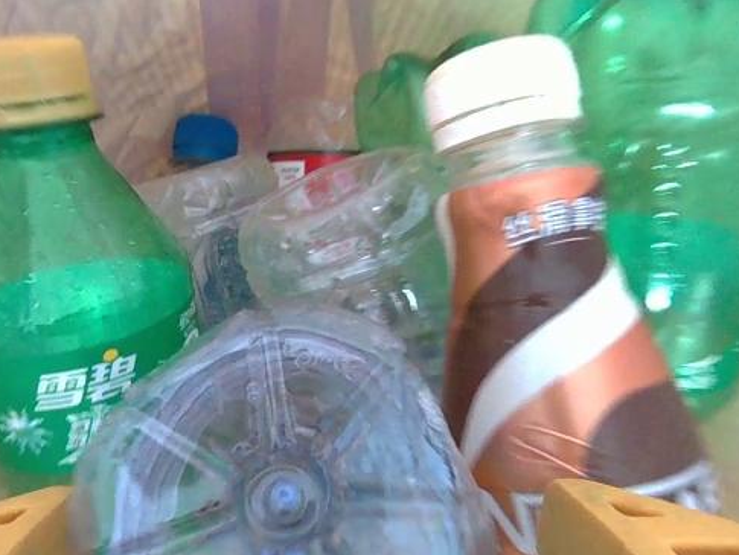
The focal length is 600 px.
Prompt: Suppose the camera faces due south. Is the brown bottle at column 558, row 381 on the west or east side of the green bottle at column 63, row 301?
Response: West

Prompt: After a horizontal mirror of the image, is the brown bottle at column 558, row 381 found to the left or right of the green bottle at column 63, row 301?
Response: Left

